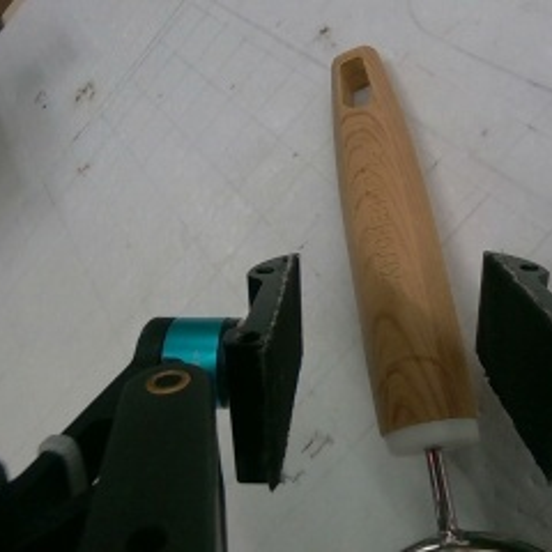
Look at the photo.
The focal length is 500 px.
**Quick check: the wooden handle wider than 50 mm?**
Nope.

